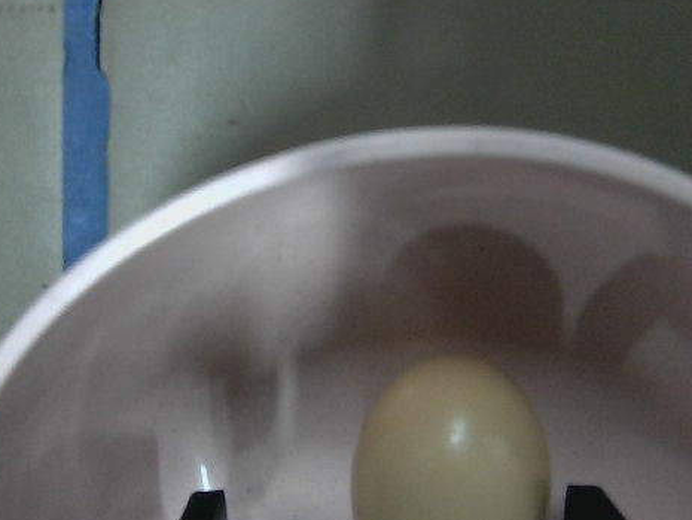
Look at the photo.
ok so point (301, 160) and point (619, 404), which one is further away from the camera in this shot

Point (619, 404).

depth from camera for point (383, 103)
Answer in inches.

6.0 inches.

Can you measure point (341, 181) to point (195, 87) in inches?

2.5 inches.

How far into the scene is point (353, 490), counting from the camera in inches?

5.9 inches.

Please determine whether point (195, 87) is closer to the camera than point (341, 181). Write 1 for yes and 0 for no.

0

